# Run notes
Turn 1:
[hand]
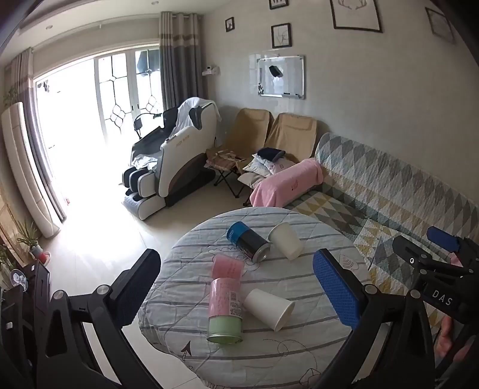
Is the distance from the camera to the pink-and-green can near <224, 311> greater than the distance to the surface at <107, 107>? No.
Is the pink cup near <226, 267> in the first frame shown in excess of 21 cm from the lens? Yes.
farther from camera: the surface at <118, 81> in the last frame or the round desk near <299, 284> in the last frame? The surface at <118, 81> in the last frame.
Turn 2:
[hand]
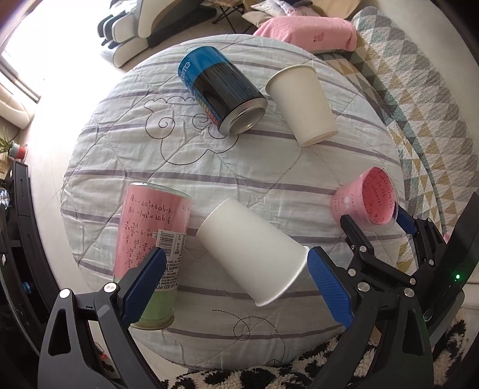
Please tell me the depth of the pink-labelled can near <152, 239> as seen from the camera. 13.6 cm.
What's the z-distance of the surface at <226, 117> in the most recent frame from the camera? 17.1 cm.
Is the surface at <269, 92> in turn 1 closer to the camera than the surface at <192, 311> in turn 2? No.
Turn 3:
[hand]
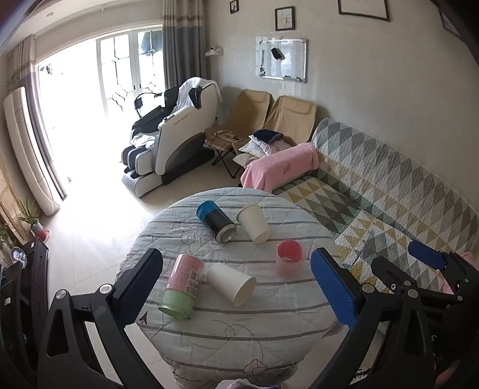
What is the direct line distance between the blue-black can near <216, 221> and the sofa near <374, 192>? 113.6 cm.
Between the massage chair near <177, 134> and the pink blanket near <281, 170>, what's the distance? 114.7 cm.
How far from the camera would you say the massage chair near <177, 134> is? 172.0 cm.
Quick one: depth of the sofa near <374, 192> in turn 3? 99.7 cm.
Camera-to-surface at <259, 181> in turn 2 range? 21.1 cm.
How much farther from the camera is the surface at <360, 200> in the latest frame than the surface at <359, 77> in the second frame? 39.4 cm.
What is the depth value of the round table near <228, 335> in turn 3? 28.7 cm.
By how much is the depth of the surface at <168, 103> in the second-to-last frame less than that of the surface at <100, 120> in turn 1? 169.2 cm.
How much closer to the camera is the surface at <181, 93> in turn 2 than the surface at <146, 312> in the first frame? 11.3 cm.
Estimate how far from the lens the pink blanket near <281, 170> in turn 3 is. 114.5 cm.
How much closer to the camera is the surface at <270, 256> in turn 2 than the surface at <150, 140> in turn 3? 161.3 cm.
